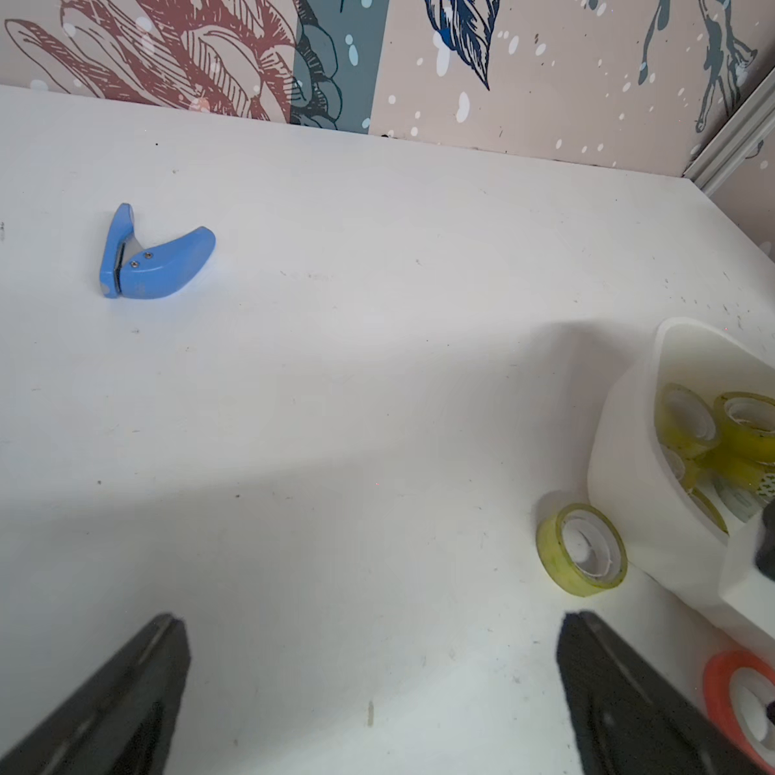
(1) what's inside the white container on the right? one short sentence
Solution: Several rolls of yellowish clear tape are inside it.
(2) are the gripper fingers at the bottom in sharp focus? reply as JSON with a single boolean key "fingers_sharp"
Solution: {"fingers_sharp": false}
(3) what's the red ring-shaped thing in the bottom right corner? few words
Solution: a roll of red tape
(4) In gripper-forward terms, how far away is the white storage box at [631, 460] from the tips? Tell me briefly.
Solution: Estimated 12.9 cm.
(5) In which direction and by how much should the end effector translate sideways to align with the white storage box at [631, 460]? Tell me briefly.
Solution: Estimate: 13.7 cm to the right.
